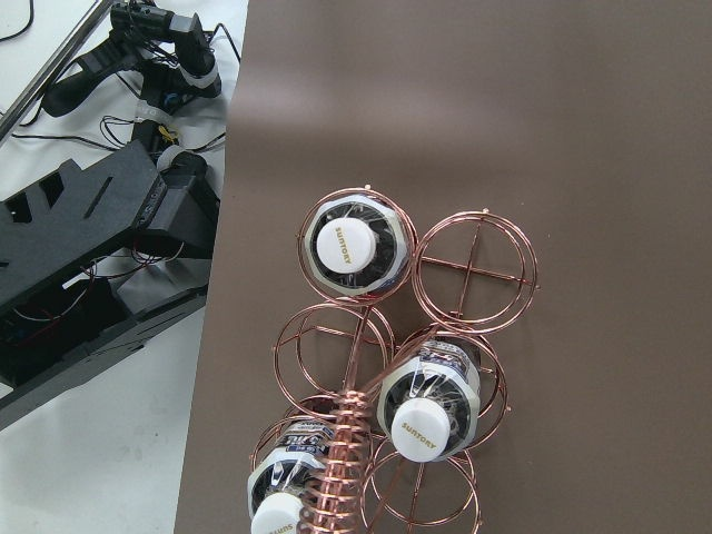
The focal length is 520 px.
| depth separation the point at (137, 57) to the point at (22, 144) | 101 mm |
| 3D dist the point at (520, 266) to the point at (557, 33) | 208 mm |
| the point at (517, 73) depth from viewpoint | 464 mm |
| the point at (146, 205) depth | 493 mm |
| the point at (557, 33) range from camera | 457 mm |
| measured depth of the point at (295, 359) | 506 mm |
